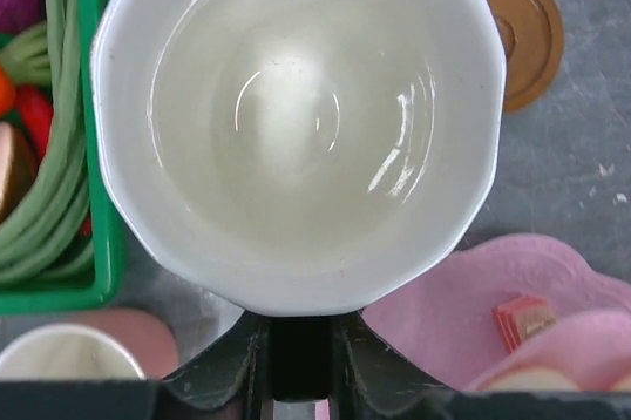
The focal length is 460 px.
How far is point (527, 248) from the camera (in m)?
0.317
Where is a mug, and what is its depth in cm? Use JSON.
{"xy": [297, 136], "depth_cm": 11.0}
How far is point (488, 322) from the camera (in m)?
0.333
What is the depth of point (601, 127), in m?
0.340
